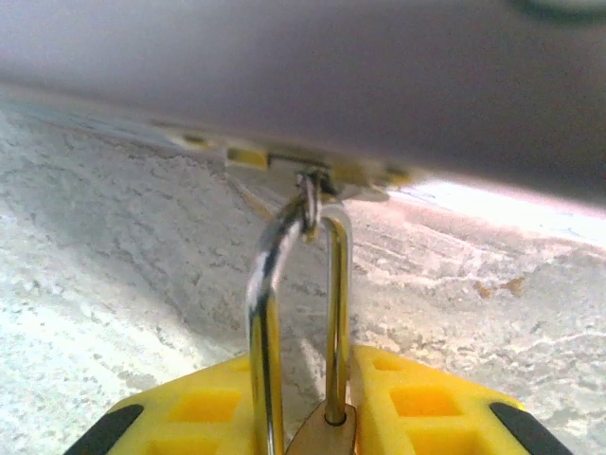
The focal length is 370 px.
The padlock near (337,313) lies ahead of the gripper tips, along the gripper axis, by 0.2 in.
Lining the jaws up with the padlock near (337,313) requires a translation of 0.2 in to the right and 0.5 in up.
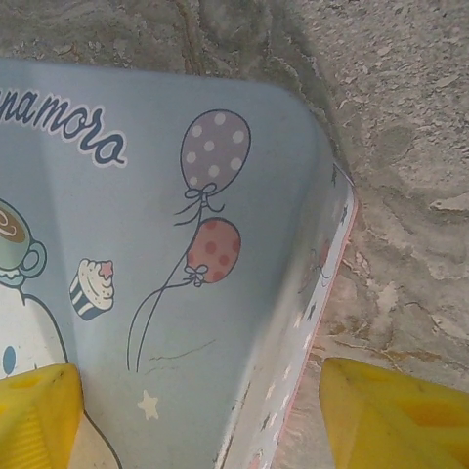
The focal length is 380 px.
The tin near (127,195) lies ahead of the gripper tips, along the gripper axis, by 0.6 in.
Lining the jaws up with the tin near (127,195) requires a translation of 0.7 in to the left and 1.7 in up.
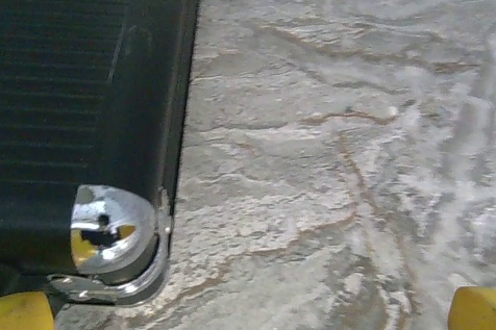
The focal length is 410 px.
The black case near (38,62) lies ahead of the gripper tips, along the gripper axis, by 1.5 in.
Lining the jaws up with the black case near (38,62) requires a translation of 2.2 in to the left and 1.9 in up.
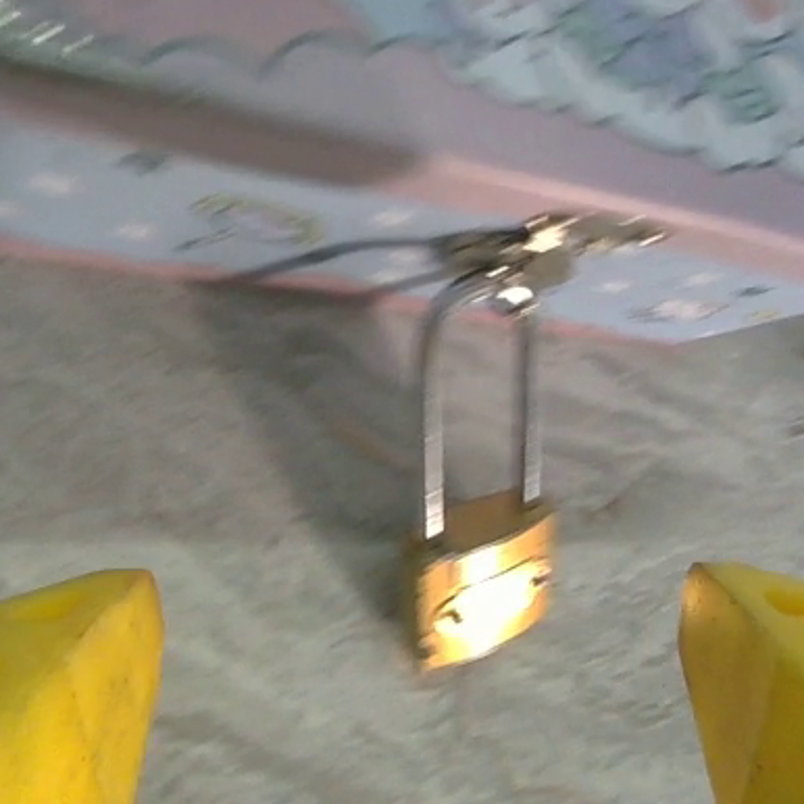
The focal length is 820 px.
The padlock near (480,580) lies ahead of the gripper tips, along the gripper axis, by 1.5 in.
